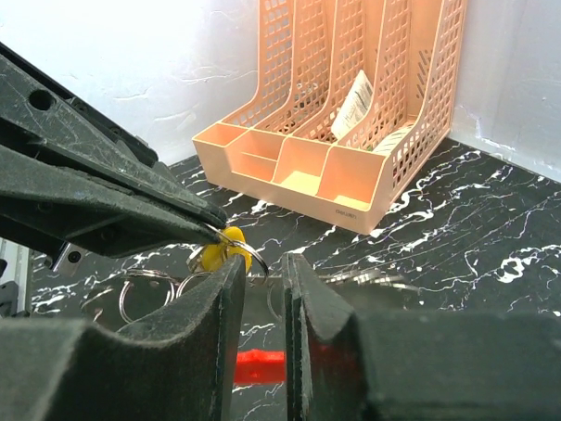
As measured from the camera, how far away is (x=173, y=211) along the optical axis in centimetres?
13.4

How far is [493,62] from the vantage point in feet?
1.80

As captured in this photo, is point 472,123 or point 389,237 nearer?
point 389,237

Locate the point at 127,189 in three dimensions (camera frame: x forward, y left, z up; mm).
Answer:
(134, 56, 8)

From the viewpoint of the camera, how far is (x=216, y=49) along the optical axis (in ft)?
2.34

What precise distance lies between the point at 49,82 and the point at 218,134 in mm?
482

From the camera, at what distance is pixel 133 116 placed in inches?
27.58

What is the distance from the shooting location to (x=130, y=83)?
0.67m

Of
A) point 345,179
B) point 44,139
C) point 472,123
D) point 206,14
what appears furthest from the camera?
point 206,14

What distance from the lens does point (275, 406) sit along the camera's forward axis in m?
0.33

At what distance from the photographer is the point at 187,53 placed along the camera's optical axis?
693 mm

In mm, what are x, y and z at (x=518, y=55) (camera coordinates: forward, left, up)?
(514, -338, 220)

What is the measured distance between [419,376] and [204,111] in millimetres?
780

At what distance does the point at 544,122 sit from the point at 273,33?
1.534 feet

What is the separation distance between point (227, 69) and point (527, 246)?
60.5 centimetres

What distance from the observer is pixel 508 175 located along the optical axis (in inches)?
20.87

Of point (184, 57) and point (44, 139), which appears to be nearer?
point (44, 139)

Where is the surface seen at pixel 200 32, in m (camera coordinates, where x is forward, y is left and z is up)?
(0.687, 0.150, 0.333)

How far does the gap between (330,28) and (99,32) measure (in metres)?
0.40

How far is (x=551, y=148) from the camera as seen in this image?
1.699ft

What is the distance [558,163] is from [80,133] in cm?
60.5

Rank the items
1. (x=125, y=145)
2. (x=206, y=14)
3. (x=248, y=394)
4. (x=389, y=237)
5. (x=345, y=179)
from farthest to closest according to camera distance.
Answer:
1. (x=206, y=14)
2. (x=345, y=179)
3. (x=389, y=237)
4. (x=248, y=394)
5. (x=125, y=145)
